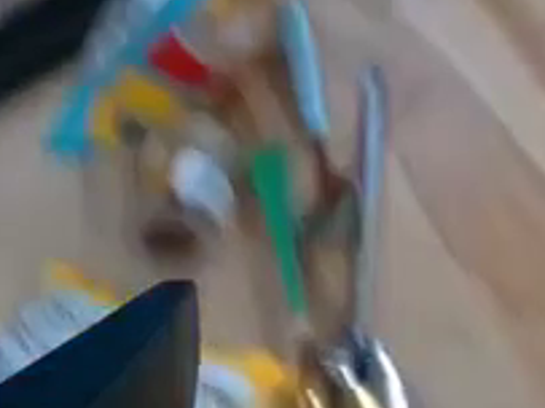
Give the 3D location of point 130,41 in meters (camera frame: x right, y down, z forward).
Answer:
(-0.057, -0.066, 0.361)

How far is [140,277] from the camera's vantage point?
37.1cm

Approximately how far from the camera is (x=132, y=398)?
0.082m

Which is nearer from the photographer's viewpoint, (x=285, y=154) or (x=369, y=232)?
(x=369, y=232)

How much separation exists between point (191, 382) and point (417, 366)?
19.2 centimetres

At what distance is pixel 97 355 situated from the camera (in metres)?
0.085

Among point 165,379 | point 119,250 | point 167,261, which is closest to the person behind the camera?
point 165,379

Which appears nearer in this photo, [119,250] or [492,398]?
[492,398]

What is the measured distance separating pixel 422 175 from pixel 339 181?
0.035 metres

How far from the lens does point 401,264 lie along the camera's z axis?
1.026 feet

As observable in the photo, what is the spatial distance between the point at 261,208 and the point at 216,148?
31mm

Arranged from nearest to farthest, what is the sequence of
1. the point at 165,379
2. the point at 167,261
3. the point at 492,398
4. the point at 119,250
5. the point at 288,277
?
the point at 165,379
the point at 492,398
the point at 288,277
the point at 167,261
the point at 119,250

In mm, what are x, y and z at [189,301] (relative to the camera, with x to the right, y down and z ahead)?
(-9, 11, 103)

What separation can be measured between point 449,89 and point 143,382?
0.295 m

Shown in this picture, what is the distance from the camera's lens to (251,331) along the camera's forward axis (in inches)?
12.72

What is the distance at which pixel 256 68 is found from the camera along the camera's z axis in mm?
392

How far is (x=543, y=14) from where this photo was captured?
1.185 feet

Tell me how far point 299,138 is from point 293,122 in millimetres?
11

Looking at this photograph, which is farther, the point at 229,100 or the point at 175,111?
the point at 229,100

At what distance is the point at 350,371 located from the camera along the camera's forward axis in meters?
0.277

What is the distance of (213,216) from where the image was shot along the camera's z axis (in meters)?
0.342

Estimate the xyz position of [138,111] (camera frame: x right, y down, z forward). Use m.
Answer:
(-0.055, -0.039, 0.370)

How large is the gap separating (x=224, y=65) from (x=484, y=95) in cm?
10.9
